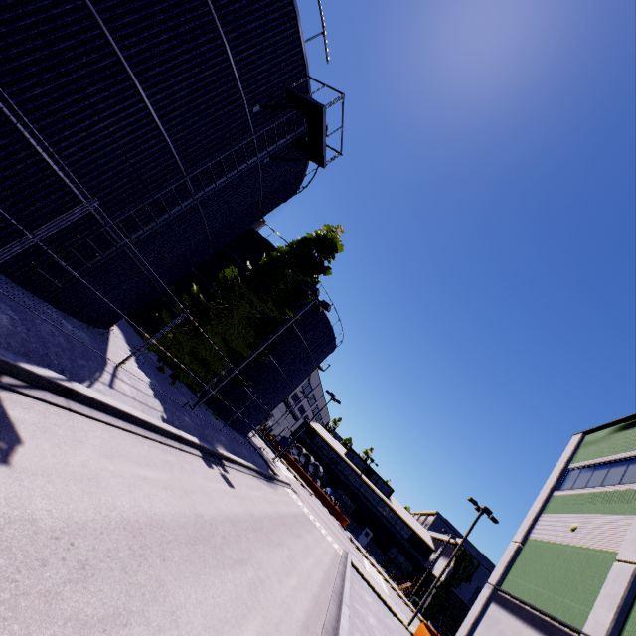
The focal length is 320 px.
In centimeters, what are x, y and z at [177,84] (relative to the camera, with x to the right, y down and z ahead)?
(-420, -696, 950)

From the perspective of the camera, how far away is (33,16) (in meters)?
7.28

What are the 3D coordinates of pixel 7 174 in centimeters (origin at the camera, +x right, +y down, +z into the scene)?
(-778, -360, 796)

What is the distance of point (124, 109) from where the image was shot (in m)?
8.93

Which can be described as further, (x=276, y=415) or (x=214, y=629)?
(x=276, y=415)

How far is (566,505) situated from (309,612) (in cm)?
1384

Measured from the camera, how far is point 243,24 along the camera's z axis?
9.97 m

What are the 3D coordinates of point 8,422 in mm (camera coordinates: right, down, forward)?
(-4616, 1563, 4742)

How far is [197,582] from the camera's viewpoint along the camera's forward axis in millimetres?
5637

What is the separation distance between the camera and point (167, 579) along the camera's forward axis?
16.5ft

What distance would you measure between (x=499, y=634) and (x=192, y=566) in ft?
49.0

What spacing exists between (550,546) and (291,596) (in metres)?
12.7

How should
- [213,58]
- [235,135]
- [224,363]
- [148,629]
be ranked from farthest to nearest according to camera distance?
[224,363] > [235,135] > [213,58] > [148,629]

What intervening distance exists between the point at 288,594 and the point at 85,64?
49.4 ft

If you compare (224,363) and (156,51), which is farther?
(224,363)

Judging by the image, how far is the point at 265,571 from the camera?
8734 mm

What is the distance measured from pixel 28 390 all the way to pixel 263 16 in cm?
1239

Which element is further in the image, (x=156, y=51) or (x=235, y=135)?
(x=235, y=135)

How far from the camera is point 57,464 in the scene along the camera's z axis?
4.94 m

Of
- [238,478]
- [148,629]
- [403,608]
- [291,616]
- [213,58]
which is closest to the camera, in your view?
[148,629]

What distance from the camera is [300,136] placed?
13180mm

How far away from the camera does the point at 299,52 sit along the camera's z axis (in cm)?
1156

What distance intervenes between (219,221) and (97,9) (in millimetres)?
7069
